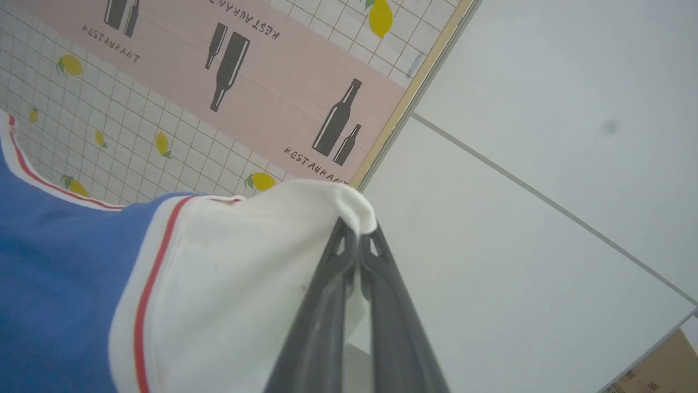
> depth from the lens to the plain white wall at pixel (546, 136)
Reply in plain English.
About 76.3 cm.
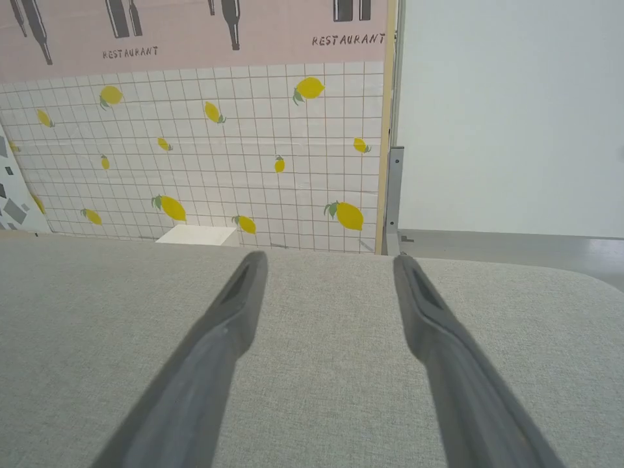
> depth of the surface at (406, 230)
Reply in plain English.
About 114.6 cm.
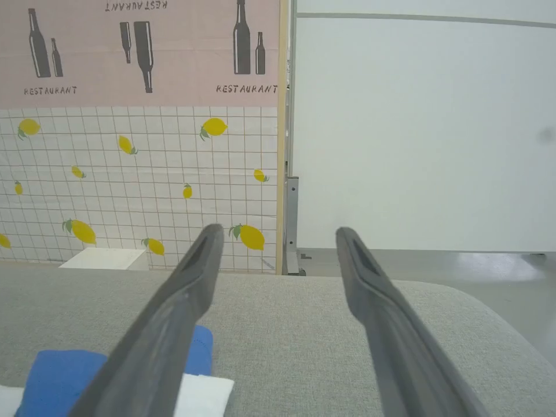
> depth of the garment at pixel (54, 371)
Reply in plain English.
About 18.7 cm.
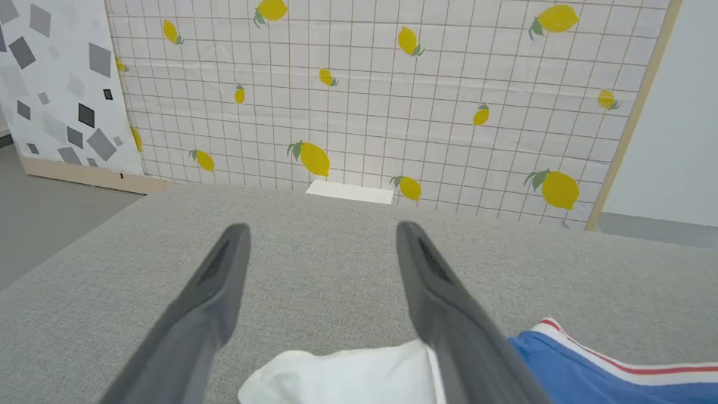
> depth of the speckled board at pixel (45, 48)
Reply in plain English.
About 96.4 cm.
